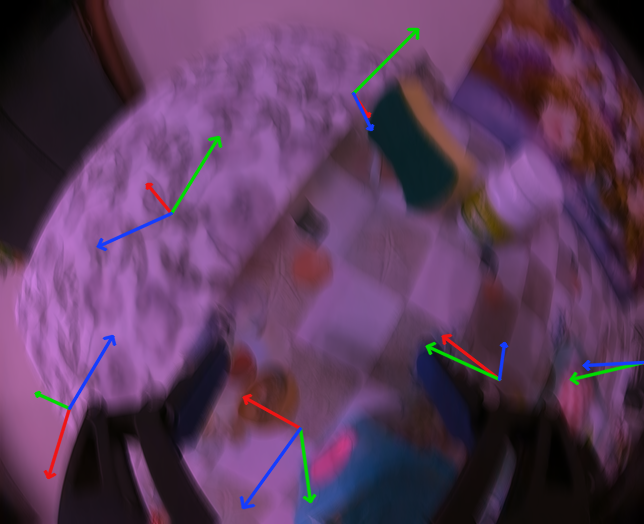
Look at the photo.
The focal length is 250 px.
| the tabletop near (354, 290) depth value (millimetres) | 188 |
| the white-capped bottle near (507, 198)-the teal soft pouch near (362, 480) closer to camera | teal soft pouch |
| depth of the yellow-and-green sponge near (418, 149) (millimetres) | 155 |
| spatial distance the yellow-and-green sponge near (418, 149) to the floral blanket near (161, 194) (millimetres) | 233 |
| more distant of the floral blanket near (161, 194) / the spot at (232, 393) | floral blanket near (161, 194) |
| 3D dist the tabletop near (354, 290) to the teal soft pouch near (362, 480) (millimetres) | 133 |
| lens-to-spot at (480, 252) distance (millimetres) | 207 |
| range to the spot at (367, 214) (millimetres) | 202 |
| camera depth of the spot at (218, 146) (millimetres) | 212 |
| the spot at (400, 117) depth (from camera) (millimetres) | 152 |
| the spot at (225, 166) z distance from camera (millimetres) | 207 |
